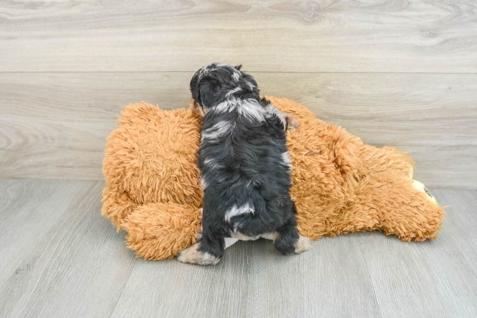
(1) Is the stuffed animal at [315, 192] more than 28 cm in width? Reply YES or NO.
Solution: NO
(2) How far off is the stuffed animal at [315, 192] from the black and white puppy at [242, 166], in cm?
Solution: Around 12.8 cm
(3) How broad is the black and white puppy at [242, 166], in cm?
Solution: Around 11.8 cm
